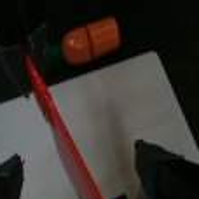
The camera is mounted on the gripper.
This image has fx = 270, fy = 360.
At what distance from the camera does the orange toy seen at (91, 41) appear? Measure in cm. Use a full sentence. Relative to the camera, the orange toy seen at (91, 41) sits at a depth of 31.5 centimetres.
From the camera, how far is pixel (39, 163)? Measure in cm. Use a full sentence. From where the picture was taken, pixel (39, 163) is about 27.8 centimetres away.
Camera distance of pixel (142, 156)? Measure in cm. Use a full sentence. Along the camera's viewing axis, pixel (142, 156) is 13.6 centimetres out.
